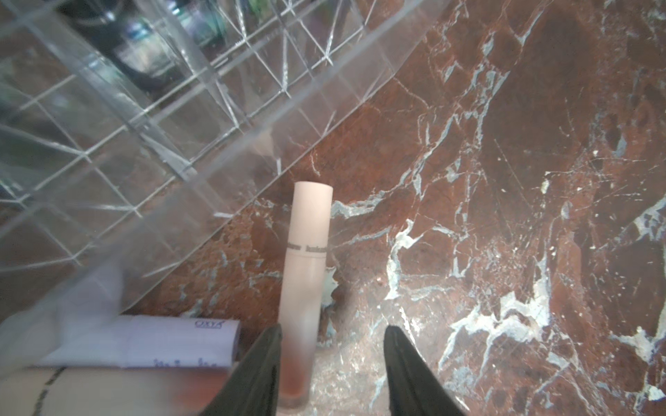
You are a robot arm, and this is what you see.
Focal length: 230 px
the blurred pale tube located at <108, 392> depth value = 0.086 m
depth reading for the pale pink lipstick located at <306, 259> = 0.103 m
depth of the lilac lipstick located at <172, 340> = 0.090 m
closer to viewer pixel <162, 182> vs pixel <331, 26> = pixel <162, 182>
